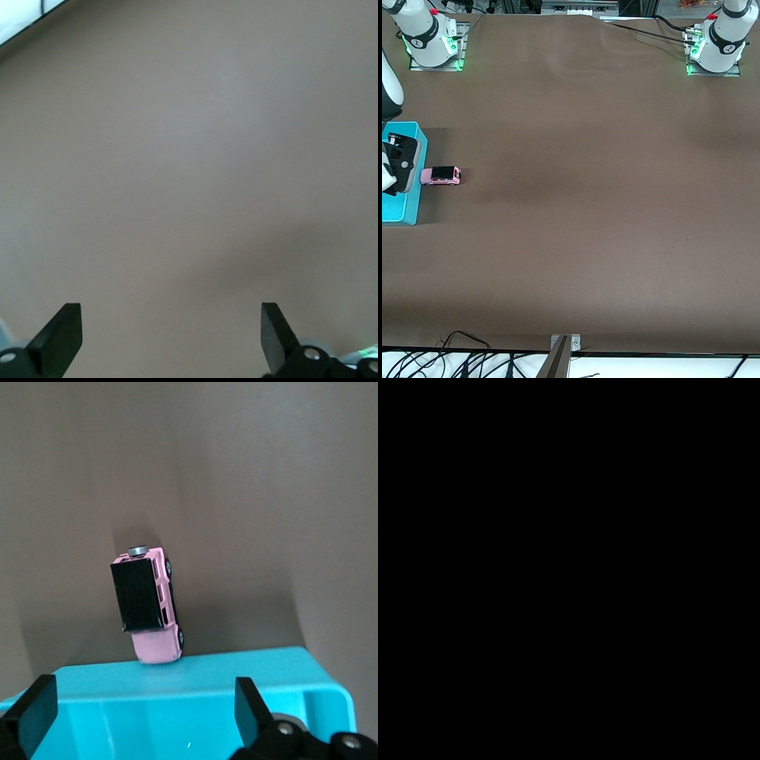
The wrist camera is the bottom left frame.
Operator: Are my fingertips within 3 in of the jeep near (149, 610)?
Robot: Nope.
